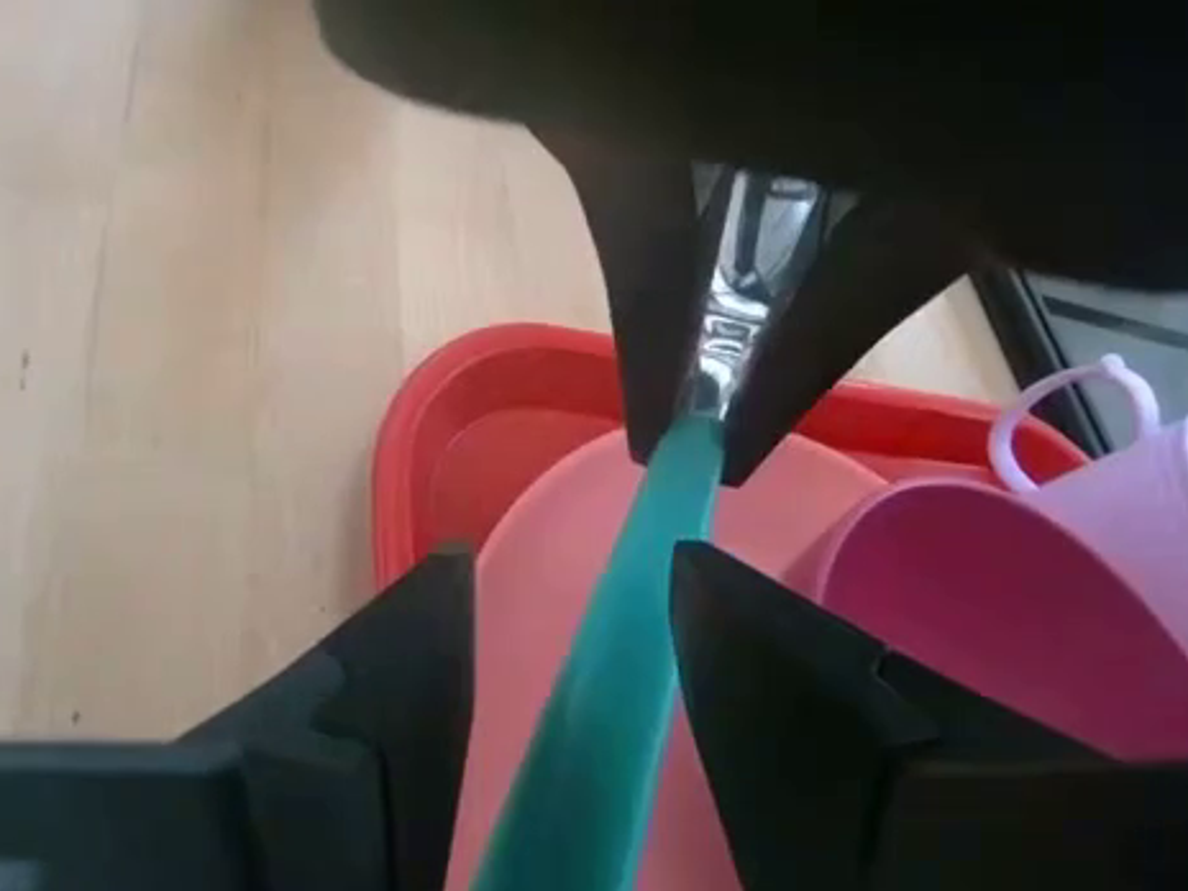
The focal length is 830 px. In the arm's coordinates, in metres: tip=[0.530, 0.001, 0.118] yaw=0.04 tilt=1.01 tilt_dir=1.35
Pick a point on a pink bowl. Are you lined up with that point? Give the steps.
Pink bowl: at (544, 559)
Going straight down, the gripper lands at: (339, 791)
Offset right in the picture ~ 0.047 m
Offset up in the picture ~ 0.062 m
Picture right, in the arm's axes = (cos(yaw), sin(yaw)) = (cos(0.04), sin(0.04)) = (0.999, 0.040)
Picture up, in the arm's axes = (-sin(yaw), cos(yaw)) = (-0.040, 0.999)
Move = offset right * picture right + offset up * picture up = 0.047 * (0.999, 0.040) + 0.062 * (-0.040, 0.999) = (0.044, 0.064) m
Target = tip + move = (0.530, 0.001) + (0.044, 0.064) = (0.574, 0.065) m
Length of the move = sqrt(0.044**2 + 0.064**2) = 0.078 m
Lined up (within 0.02 m)? 0.078 >= 0.02, so no
